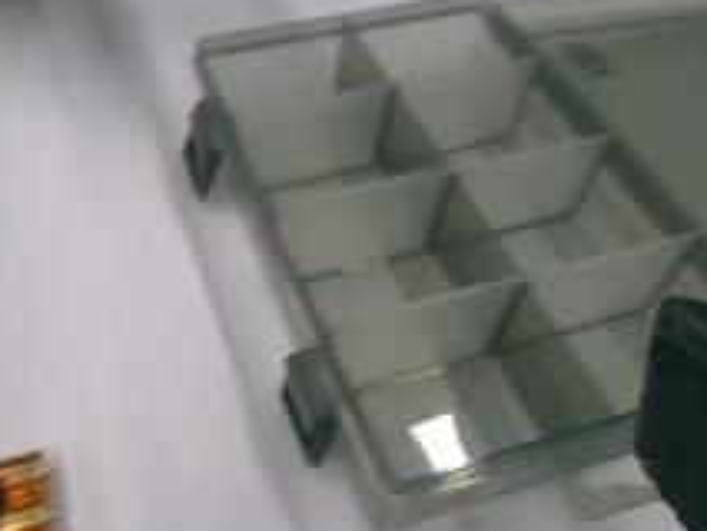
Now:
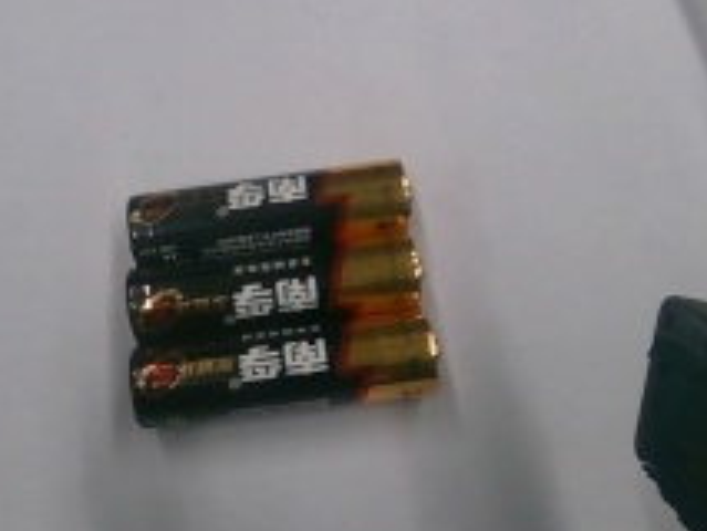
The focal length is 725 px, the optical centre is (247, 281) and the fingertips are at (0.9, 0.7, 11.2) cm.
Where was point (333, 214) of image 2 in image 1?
[0, 488]
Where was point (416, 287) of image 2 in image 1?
[46, 526]
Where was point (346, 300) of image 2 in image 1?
out of view
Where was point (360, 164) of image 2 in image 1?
[17, 455]
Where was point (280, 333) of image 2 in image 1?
out of view
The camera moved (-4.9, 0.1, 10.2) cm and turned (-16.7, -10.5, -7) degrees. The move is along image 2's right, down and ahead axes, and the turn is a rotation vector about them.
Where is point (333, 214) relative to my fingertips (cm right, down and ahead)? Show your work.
Match in image 1: (0, 488)
Lens distortion: small
With the camera's turn undone = (0, 488) rotated by (16.7, 10.5, 7) degrees = (138, 246)
Parallax in x = 138 - 333 = -195 px
Pixels from centre = 138 - 247 = -109 px
Depth = (focal length · move right - pixels from centre · move ahead) / parallax = (725 · (-4.9) - (-109) · 10.2) / (-195) = (-3552.5 - (-1111.8)) / (-195) = -2440.7 / (-195) = 12.5 cm
Right of the camera = (x - centre x) · depth / focal length = (333 - 247) · 12.5 / 725 = 1.5 cm
Down from the camera = (y - centre y) · depth / focal length = (214 - 281) · 12.5 / 725 = -1.2 cm
From the fingertips = (right, down, depth) - fingertips = (1.5, -1.2, 12.5) - (0.9, 0.7, 11.2) = (0.6, -1.9, 1.3) cm
Between the fingers? no
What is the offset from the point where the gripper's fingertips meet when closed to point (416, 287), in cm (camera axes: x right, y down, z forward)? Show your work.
Match in image 1: (46, 526)
Lens distortion: small
With the camera's turn undone = (46, 526) rotated by (16.7, 10.5, 7) degrees = (177, 286)
Parallax in x = 177 - 416 = -239 px
Pixels from centre = 177 - 247 = -70 px
Depth = (focal length · move right - pixels from centre · move ahead) / parallax = (725 · (-4.9) - (-70) · 10.2) / (-239) = (-3552.5 - (-714)) / (-239) = -2838.5 / (-239) = 11.9 cm
Right of the camera = (x - centre x) · depth / focal length = (416 - 247) · 11.9 / 725 = 2.8 cm
Down from the camera = (y - centre y) · depth / focal length = (287 - 281) · 11.9 / 725 = 0.1 cm
From the fingertips = (right, down, depth) - fingertips = (2.8, 0.1, 11.9) - (0.9, 0.7, 11.2) = (1.9, -0.6, 0.7) cm
Between the fingers? maybe
